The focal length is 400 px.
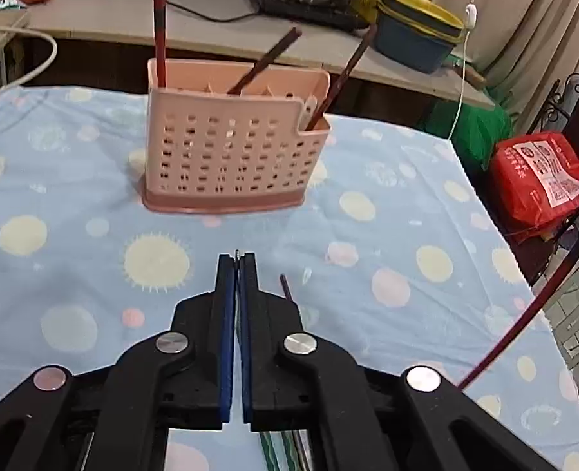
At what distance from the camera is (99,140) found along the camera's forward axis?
1.446 ft

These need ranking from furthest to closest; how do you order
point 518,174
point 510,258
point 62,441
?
point 518,174
point 510,258
point 62,441

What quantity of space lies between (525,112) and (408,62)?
74.9 centimetres

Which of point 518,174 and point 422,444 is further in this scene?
point 518,174

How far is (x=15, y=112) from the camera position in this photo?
417 mm

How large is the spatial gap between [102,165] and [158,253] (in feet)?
0.459

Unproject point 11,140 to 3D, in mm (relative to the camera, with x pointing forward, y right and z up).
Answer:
(391, -340, 104)

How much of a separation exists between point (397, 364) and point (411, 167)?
336 millimetres

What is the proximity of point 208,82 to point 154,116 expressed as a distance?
76 mm

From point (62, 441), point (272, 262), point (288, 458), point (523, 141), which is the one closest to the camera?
point (62, 441)

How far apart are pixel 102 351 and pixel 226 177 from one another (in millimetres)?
206

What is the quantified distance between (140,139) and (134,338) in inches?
10.56

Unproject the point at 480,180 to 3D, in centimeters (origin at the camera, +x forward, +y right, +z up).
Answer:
(112.5, 59.8, 14.4)

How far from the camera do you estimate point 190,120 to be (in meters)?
0.328

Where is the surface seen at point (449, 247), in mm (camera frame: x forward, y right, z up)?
(491, 210, -22)

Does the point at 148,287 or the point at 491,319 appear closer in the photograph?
the point at 148,287

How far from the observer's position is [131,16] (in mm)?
629

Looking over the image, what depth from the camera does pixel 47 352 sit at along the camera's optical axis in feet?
0.881

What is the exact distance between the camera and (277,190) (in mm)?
436

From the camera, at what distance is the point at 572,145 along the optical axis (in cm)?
111.5

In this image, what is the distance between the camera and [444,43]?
0.777 metres

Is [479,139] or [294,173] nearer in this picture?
[294,173]

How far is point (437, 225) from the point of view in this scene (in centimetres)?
51.5
